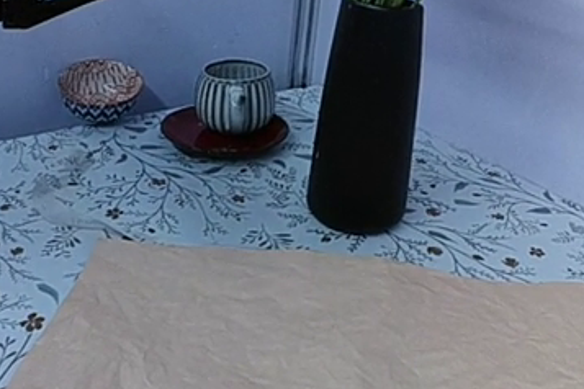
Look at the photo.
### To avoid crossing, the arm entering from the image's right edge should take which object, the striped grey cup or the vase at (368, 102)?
The vase.

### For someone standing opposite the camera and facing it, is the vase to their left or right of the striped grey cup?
Left.

